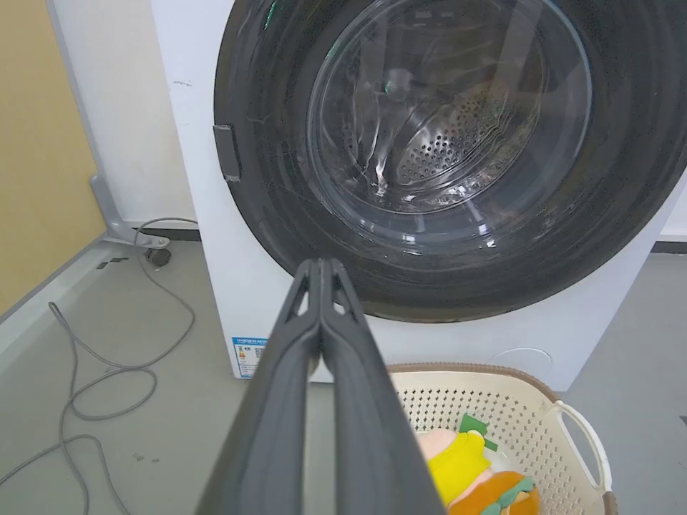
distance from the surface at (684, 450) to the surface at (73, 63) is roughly 1578 mm
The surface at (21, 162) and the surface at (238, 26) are 785 mm apart.
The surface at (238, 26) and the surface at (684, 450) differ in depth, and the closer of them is the surface at (238, 26).
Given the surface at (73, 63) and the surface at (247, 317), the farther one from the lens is the surface at (73, 63).
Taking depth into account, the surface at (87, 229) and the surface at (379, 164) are 935 mm apart.
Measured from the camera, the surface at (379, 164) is 468 mm away.
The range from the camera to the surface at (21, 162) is 751 mm.
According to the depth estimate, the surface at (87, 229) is 969 mm from the camera.
